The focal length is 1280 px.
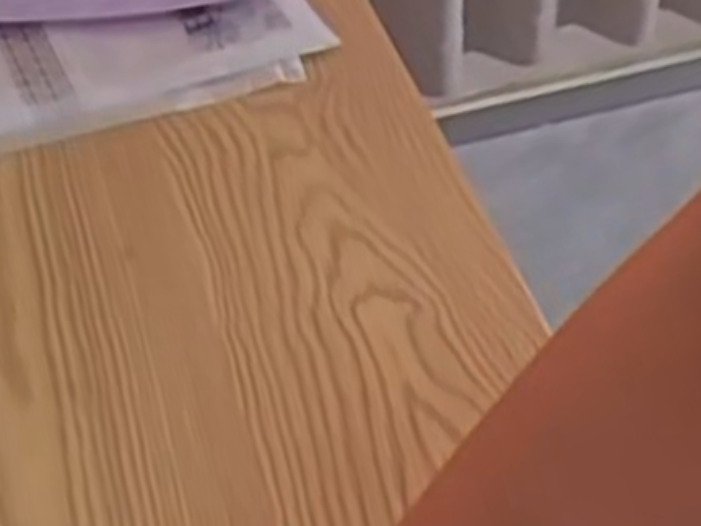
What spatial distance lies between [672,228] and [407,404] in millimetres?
274

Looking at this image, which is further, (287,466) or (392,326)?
(392,326)

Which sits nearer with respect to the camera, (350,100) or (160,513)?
(160,513)

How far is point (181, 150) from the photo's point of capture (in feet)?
2.592

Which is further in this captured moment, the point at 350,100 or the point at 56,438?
the point at 350,100

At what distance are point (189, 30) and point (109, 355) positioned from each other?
11.71 inches

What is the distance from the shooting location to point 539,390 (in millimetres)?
374

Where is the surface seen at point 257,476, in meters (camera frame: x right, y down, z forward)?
(-0.043, 0.100, 0.593)

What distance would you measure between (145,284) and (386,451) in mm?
184

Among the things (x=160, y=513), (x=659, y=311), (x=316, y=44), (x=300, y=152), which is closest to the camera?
(x=659, y=311)

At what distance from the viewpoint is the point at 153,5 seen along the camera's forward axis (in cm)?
89.1

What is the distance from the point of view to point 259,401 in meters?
0.639

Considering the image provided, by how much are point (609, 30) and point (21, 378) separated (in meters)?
1.504

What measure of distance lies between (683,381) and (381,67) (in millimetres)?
525

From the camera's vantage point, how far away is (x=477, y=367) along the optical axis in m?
0.650

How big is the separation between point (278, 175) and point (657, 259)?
0.414 metres

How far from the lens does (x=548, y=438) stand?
370 mm

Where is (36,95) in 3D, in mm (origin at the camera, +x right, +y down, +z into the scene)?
(-202, -108, 820)

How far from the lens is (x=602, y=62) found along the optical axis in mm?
2033

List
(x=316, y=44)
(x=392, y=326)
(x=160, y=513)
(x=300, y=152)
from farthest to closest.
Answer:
(x=316, y=44) → (x=300, y=152) → (x=392, y=326) → (x=160, y=513)

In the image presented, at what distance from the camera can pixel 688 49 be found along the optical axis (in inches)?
83.57

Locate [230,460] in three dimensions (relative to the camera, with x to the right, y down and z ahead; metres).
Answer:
(-0.058, 0.094, 0.606)

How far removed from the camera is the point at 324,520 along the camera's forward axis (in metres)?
0.576
